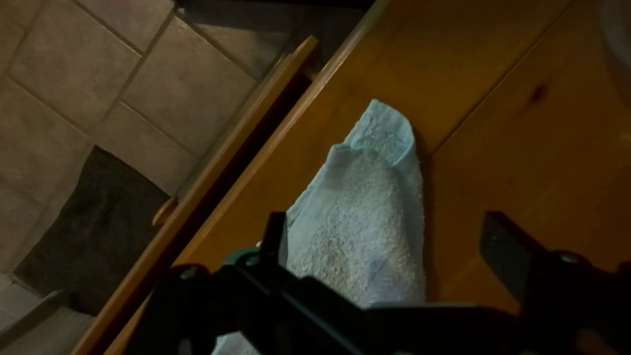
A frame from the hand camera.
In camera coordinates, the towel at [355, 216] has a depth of 246 mm.
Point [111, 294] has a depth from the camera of 1334 mm.
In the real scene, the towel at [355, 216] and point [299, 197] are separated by 40 mm, point to point.
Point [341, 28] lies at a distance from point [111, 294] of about 1232 mm.
